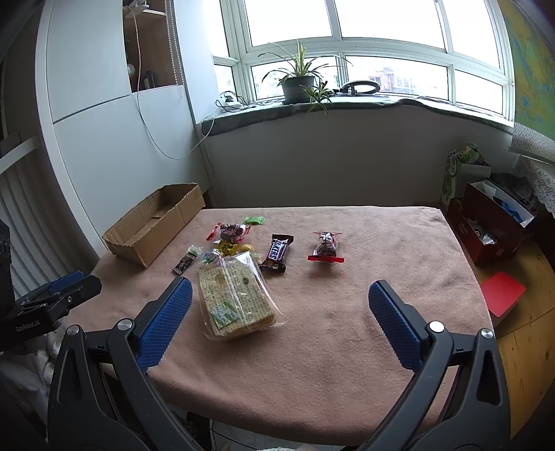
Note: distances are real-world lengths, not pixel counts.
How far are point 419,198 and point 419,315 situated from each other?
3.159 feet

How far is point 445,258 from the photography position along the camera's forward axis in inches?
10.77

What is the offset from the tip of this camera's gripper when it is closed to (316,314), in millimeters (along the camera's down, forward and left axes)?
(87, 128, -48)

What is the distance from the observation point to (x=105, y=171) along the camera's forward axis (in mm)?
451

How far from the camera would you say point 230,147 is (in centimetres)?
88.2

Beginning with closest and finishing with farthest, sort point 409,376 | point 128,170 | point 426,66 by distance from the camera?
point 409,376 < point 128,170 < point 426,66

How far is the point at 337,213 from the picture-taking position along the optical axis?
438mm

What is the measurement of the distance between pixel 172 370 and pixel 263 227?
31.5cm

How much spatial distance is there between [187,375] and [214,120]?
896 millimetres

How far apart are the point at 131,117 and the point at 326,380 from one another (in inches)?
31.79

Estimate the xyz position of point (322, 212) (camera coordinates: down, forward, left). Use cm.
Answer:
(-1.4, 45.0, -9.3)

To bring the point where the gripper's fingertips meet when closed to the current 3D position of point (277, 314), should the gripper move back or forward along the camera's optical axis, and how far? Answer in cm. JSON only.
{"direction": "forward", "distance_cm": 11.7}

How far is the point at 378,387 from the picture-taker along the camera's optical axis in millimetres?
157

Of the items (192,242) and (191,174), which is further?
(191,174)

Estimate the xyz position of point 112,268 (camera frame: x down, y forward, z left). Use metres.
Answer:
(0.117, 0.385, 0.393)

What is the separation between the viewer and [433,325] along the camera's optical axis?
0.199ft

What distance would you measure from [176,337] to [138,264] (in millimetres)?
226

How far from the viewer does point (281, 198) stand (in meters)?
0.975

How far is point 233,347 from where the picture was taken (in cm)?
23.0

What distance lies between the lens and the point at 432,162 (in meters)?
0.718

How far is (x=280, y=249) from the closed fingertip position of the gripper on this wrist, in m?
0.221

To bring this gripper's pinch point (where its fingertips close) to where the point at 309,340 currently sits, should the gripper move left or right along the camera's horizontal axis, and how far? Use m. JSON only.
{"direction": "right", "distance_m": 0.036}

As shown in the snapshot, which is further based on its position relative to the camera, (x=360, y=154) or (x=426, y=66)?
(x=426, y=66)

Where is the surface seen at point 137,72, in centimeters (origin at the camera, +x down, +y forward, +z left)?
(-64.2, 61.6, 61.7)

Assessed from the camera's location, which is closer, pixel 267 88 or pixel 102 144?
pixel 102 144

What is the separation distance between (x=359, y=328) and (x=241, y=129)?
2.703 ft

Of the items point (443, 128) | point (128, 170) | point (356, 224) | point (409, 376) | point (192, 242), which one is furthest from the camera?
point (443, 128)
